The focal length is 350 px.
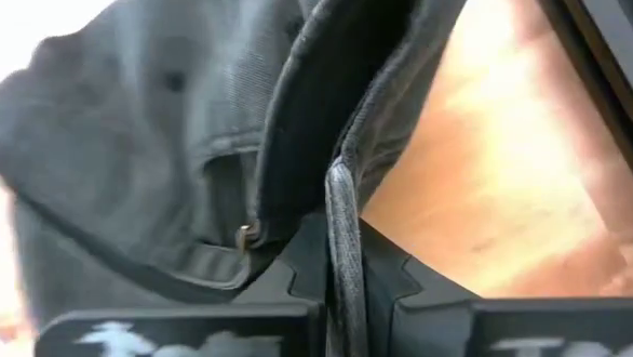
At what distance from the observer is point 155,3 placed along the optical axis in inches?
6.64

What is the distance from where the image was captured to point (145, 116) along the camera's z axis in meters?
0.172

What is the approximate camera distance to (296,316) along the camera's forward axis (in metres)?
0.035

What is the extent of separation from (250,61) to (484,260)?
119 millimetres

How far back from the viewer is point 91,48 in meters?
0.182

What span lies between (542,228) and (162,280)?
15.7 cm

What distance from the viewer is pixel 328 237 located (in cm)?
8.6

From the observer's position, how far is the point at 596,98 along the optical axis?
11.9 cm

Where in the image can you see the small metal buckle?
(245, 236)

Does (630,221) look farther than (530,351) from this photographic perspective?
Yes

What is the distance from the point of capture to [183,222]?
164 millimetres

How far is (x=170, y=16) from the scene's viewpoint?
0.167m

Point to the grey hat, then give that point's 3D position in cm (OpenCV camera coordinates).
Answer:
(157, 119), at (-7.9, -2.9, 17.1)

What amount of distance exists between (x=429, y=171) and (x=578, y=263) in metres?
0.057

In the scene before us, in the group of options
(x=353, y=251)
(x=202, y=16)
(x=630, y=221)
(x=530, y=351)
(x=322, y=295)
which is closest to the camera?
(x=530, y=351)

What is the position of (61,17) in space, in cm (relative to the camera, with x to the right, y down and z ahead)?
(-15.2, -9.5, 20.0)

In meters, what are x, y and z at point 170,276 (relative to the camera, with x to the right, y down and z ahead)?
(-0.068, 0.045, 0.162)

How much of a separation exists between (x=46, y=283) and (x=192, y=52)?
0.467 feet

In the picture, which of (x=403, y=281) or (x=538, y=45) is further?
(x=538, y=45)
